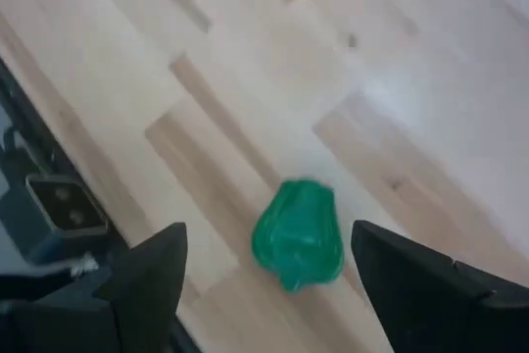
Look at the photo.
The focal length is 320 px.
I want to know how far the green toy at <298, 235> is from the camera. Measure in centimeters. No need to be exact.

Roughly 15 cm.

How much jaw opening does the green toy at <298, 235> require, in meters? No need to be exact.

Around 0.04 m, I'd say.

